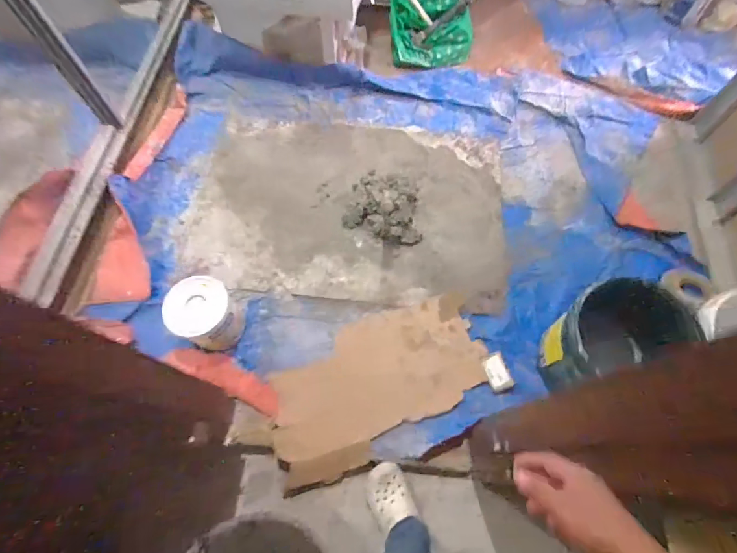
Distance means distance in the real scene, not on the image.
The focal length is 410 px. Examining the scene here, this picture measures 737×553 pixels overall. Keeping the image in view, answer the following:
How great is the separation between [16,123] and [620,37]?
2612 millimetres

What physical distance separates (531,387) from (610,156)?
1.034 m

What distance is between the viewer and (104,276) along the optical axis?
129.5 centimetres

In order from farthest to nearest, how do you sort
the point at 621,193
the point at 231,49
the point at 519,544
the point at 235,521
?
the point at 231,49 → the point at 621,193 → the point at 519,544 → the point at 235,521

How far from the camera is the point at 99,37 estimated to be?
1637 millimetres

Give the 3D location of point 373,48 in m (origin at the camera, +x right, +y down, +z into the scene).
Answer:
(0.022, -1.014, 1.824)

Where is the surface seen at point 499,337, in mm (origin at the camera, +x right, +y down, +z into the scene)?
(411, 191, 1290)

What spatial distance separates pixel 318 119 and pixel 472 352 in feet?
3.722

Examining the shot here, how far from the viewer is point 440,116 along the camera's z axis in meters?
1.636

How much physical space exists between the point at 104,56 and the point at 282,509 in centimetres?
182.9

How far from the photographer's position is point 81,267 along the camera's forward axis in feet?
4.448

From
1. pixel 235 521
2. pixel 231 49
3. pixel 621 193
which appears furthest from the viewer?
pixel 231 49

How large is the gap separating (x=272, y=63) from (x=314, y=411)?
57.31 inches

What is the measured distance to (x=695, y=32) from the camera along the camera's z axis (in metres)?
1.880

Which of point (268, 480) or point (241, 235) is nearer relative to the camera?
point (268, 480)

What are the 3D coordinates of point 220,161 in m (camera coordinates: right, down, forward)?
(-0.584, -0.451, 1.618)

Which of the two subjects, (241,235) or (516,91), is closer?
(241,235)

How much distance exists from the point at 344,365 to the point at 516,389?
52.3 centimetres

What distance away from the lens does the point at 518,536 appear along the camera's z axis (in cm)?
110.5

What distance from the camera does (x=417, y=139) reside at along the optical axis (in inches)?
64.96

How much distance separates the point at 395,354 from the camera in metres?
1.287

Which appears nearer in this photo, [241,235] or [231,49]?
[241,235]

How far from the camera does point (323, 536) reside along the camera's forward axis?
112.8 centimetres
